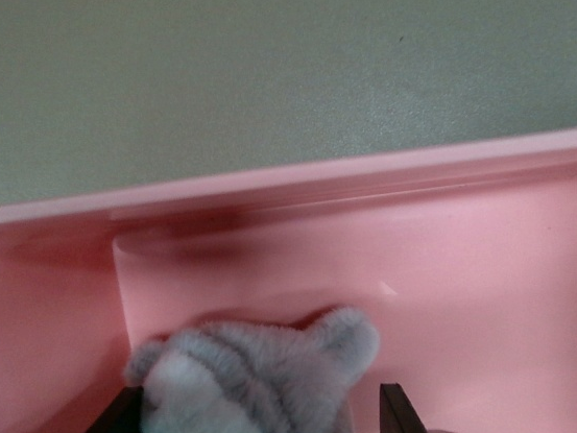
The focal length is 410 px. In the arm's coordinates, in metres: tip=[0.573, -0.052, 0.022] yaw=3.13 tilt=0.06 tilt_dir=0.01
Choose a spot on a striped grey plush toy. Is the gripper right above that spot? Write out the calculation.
Striped grey plush toy: pixel (249, 406)
Where the gripper would land: (262, 392)
Offset right in the picture ≈ -0.003 m
Offset up in the picture ≈ 0.002 m
Picture right, in the arm's axes = (cos(yaw), sin(yaw)) = (cos(3.13), sin(3.13)) = (-1.000, 0.012)
Picture up, in the arm's axes = (-sin(yaw), cos(yaw)) = (-0.012, -1.000)
Move = offset right × picture right + offset up × picture up = -0.003 × (-1.000, 0.012) + 0.002 × (-0.012, -1.000) = (0.003, -0.002) m
New position = tip + move = (0.573, -0.052) + (0.003, -0.002) = (0.576, -0.054) m
Length of the move = √(0.003² + (-0.002)²) = 0.004 m
Lined up (within 0.02 m)? 0.004 < 0.02, so yes
